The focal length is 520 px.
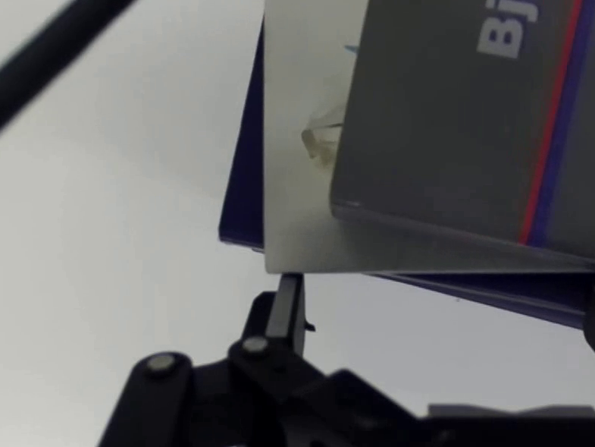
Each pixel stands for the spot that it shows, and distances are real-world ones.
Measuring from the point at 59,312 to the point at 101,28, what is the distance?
128 mm

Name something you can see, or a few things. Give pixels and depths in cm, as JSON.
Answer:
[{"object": "pale book", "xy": [299, 107], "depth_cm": 14.8}]

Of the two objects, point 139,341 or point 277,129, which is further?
point 139,341

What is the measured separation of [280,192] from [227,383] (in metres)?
0.057

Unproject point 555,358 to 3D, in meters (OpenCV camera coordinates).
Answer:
(0.104, 0.054, 0.200)

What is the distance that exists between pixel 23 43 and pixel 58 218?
82mm

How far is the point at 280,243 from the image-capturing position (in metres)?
0.149

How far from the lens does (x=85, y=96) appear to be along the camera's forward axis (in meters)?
0.242

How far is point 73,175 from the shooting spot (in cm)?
24.1

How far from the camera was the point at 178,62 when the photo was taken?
23.5 centimetres

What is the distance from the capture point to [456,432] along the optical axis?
0.081m

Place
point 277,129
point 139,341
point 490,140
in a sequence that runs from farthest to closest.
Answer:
point 139,341 > point 277,129 > point 490,140

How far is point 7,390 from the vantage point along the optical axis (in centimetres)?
24.0

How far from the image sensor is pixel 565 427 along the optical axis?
8.1 centimetres

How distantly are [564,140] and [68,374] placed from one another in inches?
8.56

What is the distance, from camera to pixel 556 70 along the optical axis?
12.4 cm

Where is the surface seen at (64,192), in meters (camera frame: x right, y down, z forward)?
(-0.103, -0.014, 0.241)

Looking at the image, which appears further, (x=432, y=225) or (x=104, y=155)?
(x=104, y=155)
